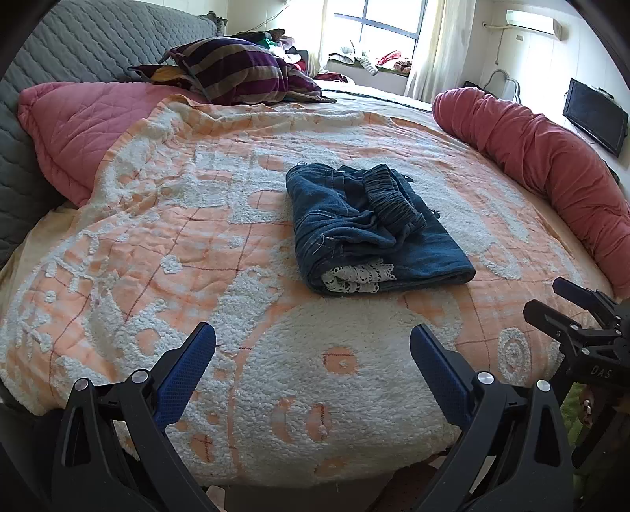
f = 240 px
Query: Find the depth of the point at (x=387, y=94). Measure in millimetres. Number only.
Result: 1313
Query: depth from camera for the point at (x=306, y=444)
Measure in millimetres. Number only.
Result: 127
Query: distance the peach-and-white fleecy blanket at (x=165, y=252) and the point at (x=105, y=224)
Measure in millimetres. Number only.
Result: 126
